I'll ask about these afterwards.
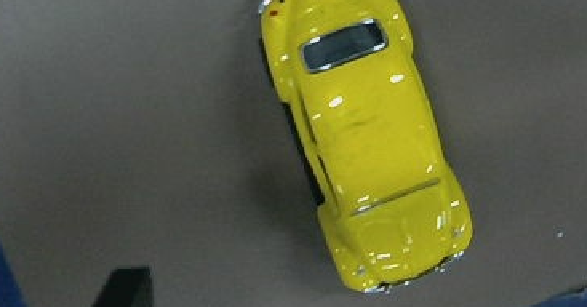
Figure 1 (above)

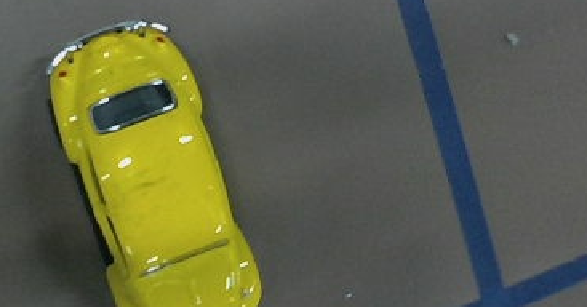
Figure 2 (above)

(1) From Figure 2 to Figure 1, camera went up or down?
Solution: down
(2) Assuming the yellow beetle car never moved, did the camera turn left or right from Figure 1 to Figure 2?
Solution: right
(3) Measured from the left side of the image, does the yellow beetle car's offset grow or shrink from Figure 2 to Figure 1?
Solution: grow
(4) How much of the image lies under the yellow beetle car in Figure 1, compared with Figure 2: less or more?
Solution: more
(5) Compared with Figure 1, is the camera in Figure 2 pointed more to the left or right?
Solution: right
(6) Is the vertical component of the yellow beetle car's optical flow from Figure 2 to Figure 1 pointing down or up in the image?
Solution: up
